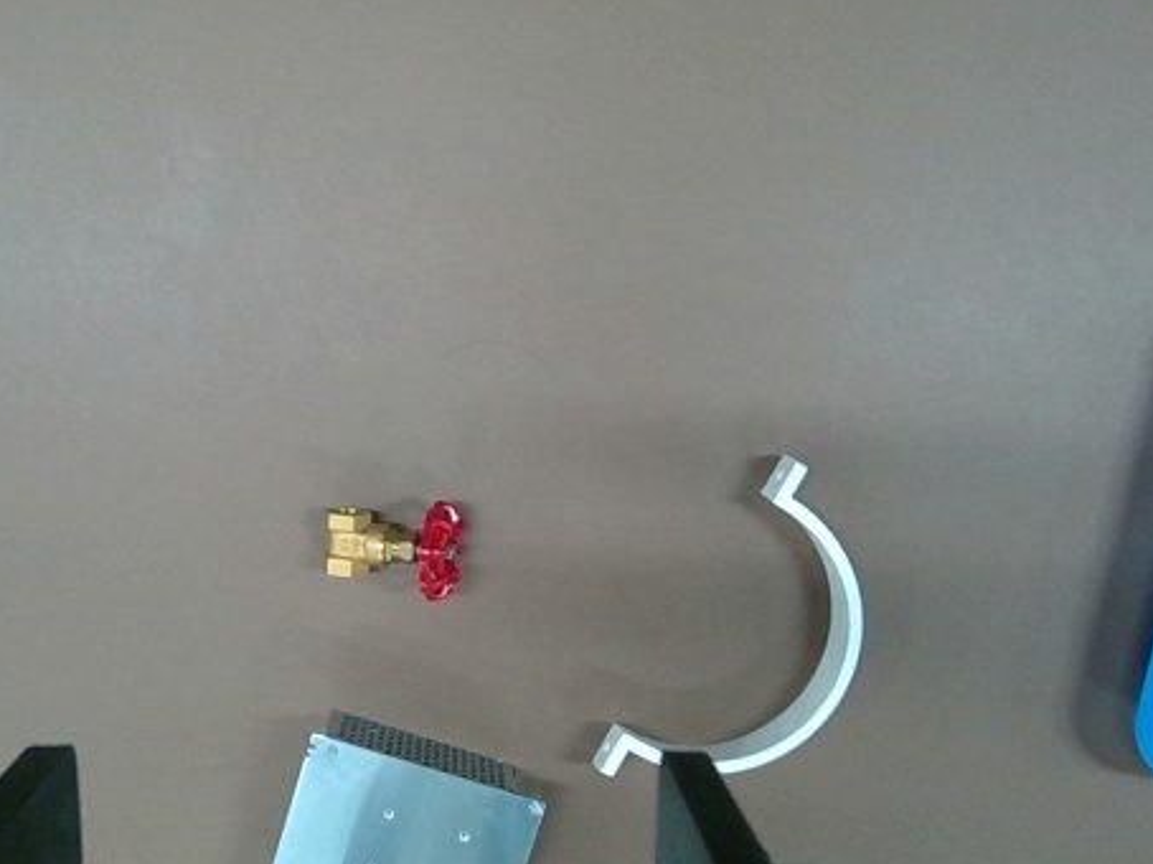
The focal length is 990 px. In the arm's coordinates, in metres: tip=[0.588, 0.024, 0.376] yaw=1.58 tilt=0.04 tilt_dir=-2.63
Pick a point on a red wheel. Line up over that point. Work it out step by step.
Red wheel: at (443, 550)
Where the gripper would land: (423, 515)
Error right in the image ≈ 0.010 m
Error up in the image ≈ -0.016 m
Image right, in the arm's axes = (cos(yaw), sin(yaw)) = (cos(1.58), sin(1.58)) = (-0.009, 1.000)
Image up, in the arm's axes = (-sin(yaw), cos(yaw)) = (-1.000, -0.009)
Move = error right × image right + error up × image up = 0.010 × (-0.009, 1.000) + (-0.016) × (-1.000, -0.009) = (0.016, 0.010) m
Goal = tip + move = (0.588, 0.024) + (0.016, 0.010) = (0.604, 0.034) m
Length of the move = √(0.016² + 0.010²) = 0.019 m
Lined up before the move (within 0.02 m)? 0.019 < 0.02, so yes
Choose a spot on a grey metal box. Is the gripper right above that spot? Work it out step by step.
Grey metal box: at (402, 850)
Where the gripper would land: (423, 515)
Error right in the image ≈ -0.015 m
Error up in the image ≈ -0.180 m
Image right, in the arm's axes = (cos(yaw), sin(yaw)) = (cos(1.58), sin(1.58)) = (-0.009, 1.000)
Image up, in the arm's axes = (-sin(yaw), cos(yaw)) = (-1.000, -0.009)
Move = error right × image right + error up × image up = -0.015 × (-0.009, 1.000) + (-0.180) × (-1.000, -0.009) = (0.180, -0.013) m
Goal = tip + move = (0.588, 0.024) + (0.180, -0.013) = (0.768, 0.011) m
Length of the move = √(0.180² + (-0.013)²) = 0.180 m
Lined up (within 0.02 m)? 0.180 ≥ 0.02, so no
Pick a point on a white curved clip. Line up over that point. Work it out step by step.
White curved clip: at (844, 636)
Where the gripper would land: (423, 515)
Error right in the image ≈ 0.223 m
Error up in the image ≈ -0.070 m
Image right, in the arm's axes = (cos(yaw), sin(yaw)) = (cos(1.58), sin(1.58)) = (-0.009, 1.000)
Image up, in the arm's axes = (-sin(yaw), cos(yaw)) = (-1.000, -0.009)
Move = error right × image right + error up × image up = 0.223 × (-0.009, 1.000) + (-0.070) × (-1.000, -0.009) = (0.068, 0.224) m
Goal = tip + move = (0.588, 0.024) + (0.068, 0.224) = (0.656, 0.248) m
Length of the move = √(0.068² + 0.224²) = 0.234 m
Lined up before the move (within 0.02 m)? 0.234 ≥ 0.02, so no
